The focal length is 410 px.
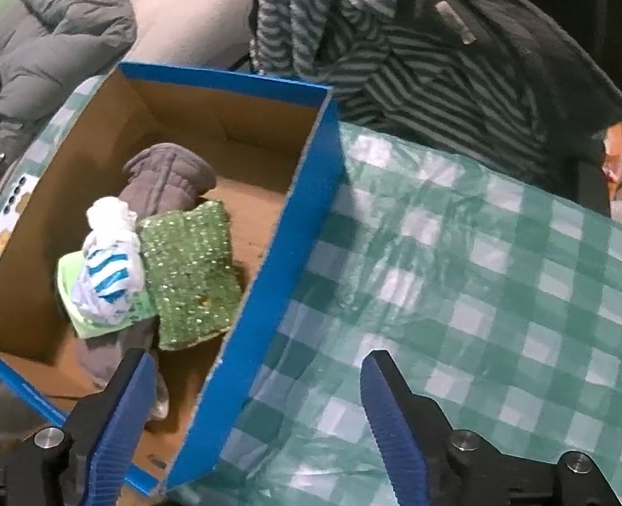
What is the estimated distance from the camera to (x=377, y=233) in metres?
0.362

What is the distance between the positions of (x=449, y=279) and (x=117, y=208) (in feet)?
0.892

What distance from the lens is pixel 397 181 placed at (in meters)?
0.376

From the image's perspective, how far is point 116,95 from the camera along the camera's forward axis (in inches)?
14.04

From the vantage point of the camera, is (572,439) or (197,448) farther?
(572,439)

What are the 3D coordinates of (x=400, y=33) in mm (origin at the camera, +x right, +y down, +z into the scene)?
(130, -295, 499)

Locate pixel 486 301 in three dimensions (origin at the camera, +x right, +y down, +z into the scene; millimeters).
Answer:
(149, 40, 328)

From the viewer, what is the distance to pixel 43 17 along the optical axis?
833 mm

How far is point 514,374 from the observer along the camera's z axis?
0.998ft

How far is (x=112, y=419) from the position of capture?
8.5cm

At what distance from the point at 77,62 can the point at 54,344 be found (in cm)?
72.9

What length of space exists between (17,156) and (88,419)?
1011 mm

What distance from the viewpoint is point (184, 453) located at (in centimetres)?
22.3

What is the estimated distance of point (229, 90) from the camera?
327 mm

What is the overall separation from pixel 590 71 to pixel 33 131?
1084 millimetres

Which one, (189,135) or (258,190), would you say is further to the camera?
(189,135)

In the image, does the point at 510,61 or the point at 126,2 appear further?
the point at 126,2

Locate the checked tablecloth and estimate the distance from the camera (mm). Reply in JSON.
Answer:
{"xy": [508, 304], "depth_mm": 325}
